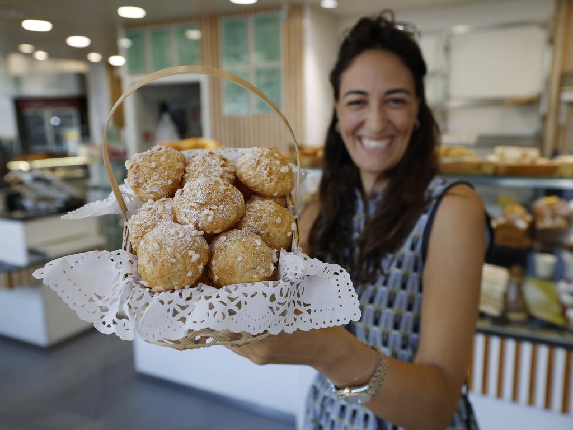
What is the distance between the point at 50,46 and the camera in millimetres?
7527

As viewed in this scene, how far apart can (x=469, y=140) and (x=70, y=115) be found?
8391 mm

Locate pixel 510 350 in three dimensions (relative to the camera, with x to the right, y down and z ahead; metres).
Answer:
(1.08, 0.65, 2.08)

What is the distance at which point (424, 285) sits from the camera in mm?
1207

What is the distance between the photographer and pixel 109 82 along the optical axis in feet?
30.8

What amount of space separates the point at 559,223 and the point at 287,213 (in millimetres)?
2150

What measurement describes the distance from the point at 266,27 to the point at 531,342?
477cm

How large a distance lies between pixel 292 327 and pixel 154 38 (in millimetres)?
6383

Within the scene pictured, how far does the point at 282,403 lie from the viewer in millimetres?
2791

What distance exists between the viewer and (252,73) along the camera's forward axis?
18.5 feet

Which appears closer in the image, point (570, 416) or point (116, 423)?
point (570, 416)

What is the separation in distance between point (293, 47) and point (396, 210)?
14.8 feet

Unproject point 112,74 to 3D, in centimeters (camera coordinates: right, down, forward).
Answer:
(-379, -307, 941)

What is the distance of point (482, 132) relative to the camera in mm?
5176

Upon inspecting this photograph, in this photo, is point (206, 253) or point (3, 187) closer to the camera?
point (206, 253)

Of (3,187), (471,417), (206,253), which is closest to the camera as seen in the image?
(206,253)

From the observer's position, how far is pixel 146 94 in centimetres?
695

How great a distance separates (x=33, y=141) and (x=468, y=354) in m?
10.5

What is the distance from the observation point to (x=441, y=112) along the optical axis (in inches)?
207

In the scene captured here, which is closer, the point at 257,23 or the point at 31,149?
the point at 257,23

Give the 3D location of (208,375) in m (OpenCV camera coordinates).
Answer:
(-0.54, 1.11, 2.98)

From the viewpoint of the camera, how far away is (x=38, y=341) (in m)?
3.82

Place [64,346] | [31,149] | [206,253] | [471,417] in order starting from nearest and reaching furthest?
[206,253] < [471,417] < [64,346] < [31,149]
